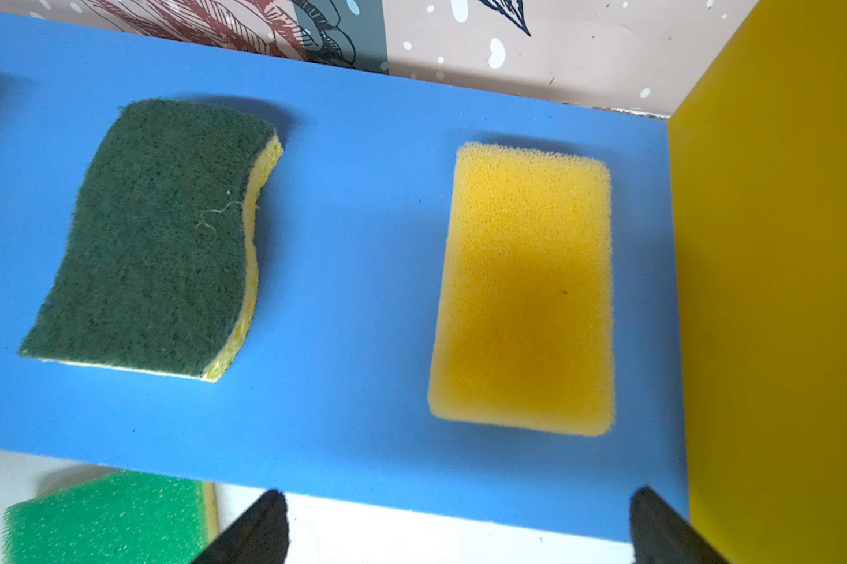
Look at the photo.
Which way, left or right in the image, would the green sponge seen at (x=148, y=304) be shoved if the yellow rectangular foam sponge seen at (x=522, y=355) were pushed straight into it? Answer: Left.
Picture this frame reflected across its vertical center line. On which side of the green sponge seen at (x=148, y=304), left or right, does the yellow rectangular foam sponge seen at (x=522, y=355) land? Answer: Left.
